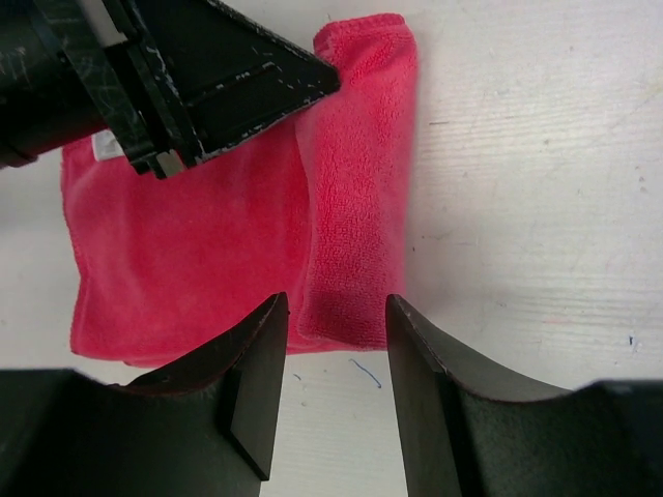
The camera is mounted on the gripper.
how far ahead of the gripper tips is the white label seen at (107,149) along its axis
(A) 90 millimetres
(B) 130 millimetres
B
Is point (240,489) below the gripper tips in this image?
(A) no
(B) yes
B
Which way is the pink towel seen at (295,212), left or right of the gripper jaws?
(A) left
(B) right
A
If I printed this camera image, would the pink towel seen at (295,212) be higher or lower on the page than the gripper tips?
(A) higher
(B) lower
A
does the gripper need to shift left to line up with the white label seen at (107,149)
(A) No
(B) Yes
B
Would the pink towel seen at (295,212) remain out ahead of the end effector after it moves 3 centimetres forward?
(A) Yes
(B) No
A
